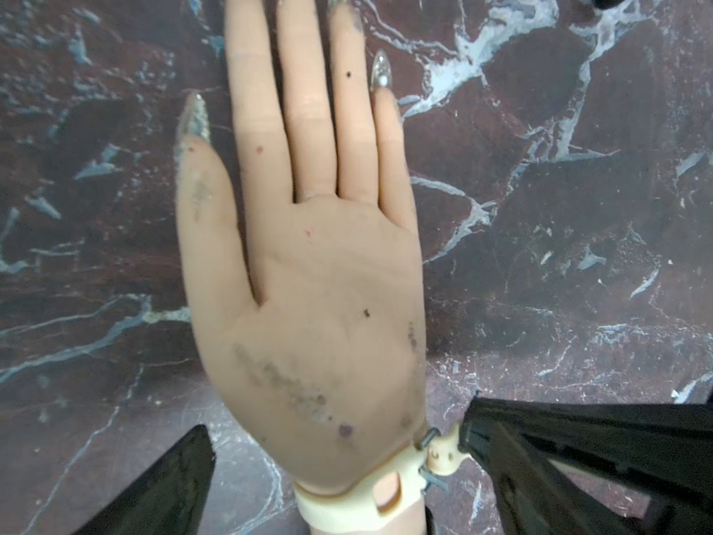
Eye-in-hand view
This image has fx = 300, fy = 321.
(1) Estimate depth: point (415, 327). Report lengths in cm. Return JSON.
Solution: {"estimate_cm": 11.3}
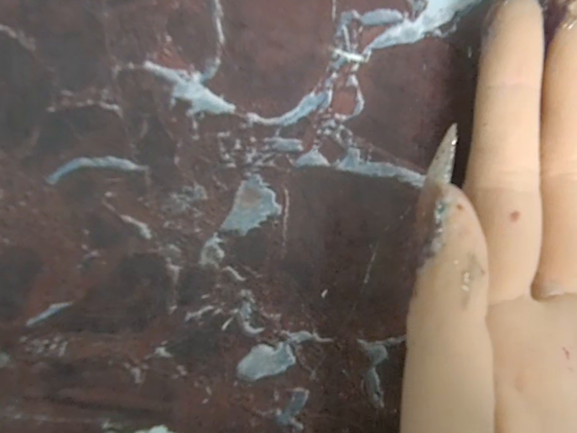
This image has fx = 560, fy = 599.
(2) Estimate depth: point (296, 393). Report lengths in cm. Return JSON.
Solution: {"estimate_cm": 12.4}
